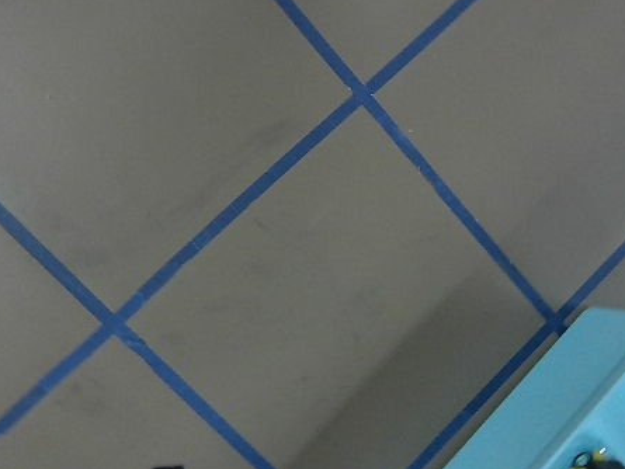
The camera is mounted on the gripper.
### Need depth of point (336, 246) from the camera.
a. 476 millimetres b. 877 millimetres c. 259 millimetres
a. 476 millimetres

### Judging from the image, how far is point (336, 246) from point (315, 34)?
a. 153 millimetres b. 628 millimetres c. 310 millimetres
a. 153 millimetres

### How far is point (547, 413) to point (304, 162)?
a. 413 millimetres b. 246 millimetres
b. 246 millimetres

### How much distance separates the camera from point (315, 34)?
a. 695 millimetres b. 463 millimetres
b. 463 millimetres

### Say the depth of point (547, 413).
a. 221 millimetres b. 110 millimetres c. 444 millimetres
c. 444 millimetres

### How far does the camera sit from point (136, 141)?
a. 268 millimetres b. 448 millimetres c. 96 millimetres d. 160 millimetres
b. 448 millimetres

